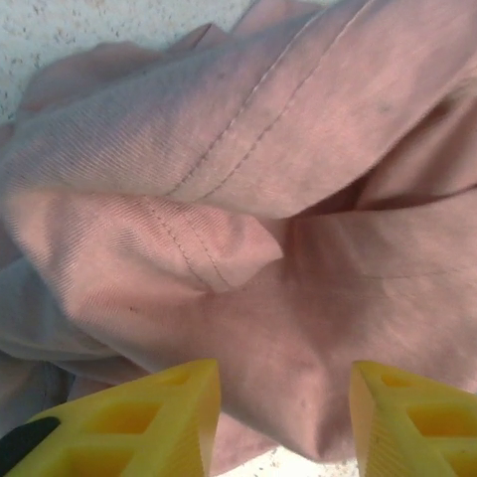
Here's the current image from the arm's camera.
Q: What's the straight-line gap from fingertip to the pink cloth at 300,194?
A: Straight-line range from the fingertips to the pink cloth at 300,194: 0.045 meters.
